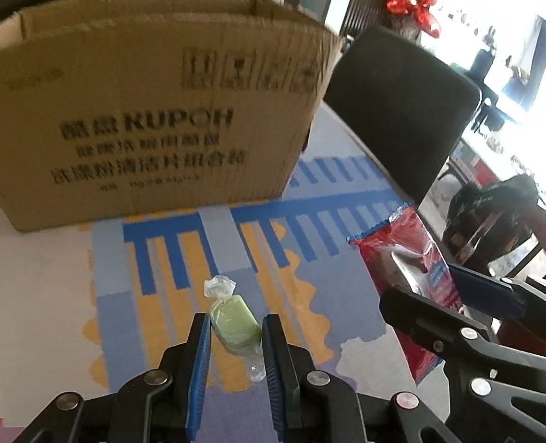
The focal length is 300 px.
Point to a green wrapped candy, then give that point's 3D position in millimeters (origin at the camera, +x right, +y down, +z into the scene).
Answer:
(235, 325), at (-15, 43, 117)

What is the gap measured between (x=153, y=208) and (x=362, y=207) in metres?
0.194

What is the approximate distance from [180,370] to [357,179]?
278 mm

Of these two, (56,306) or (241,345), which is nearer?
(241,345)

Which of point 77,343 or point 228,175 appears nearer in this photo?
point 77,343

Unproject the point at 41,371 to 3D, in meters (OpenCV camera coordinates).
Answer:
(-0.138, 0.090, 0.120)

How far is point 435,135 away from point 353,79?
0.844ft

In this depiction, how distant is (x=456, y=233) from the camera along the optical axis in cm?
43.6

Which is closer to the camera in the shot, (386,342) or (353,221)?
(386,342)

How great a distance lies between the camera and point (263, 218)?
24.3 cm

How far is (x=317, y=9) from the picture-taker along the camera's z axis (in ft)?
8.502

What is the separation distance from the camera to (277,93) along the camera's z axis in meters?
0.167

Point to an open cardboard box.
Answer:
(144,114)

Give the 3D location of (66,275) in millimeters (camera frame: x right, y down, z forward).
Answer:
(-142, 35, 165)

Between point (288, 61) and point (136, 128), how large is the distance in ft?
0.313

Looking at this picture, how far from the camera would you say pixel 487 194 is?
1.444ft

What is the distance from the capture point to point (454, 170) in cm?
174.0

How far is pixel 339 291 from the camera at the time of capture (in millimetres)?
215

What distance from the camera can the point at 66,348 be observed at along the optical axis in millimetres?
136
